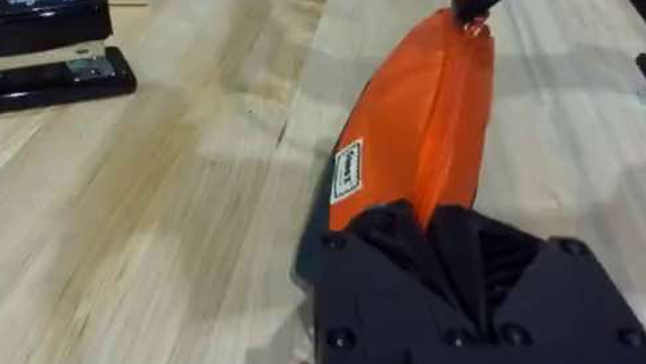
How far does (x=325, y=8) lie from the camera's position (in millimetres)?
483

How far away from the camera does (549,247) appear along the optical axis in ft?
0.442

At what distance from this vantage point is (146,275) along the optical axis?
0.236 metres

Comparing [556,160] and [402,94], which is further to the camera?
[556,160]

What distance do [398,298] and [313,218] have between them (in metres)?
0.171

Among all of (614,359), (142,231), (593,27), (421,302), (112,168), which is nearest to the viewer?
(614,359)

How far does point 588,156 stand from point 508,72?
0.387ft

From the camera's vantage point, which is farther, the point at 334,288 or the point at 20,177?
the point at 20,177

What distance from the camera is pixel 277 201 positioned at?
0.955 feet

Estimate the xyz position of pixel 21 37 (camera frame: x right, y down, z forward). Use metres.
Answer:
(-0.168, -0.080, 0.261)

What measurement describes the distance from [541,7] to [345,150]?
53.1 cm

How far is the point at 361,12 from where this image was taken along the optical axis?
49.7cm

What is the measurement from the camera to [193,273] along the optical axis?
0.798ft

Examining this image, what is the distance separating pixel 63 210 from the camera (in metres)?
0.247

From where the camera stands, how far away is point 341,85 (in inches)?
15.59

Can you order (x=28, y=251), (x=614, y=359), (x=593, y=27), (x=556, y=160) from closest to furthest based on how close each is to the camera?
(x=614, y=359), (x=28, y=251), (x=556, y=160), (x=593, y=27)

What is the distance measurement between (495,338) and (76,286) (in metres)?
0.192

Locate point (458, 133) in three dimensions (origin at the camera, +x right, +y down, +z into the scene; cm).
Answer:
(6.2, -2.2, 22.4)

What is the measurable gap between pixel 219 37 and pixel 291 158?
0.145 m

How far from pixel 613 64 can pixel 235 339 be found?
56.1 centimetres

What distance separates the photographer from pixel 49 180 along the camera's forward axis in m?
0.258

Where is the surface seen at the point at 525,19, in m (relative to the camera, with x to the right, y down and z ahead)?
(0.250, -0.201, 0.605)

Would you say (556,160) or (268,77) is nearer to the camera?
(268,77)
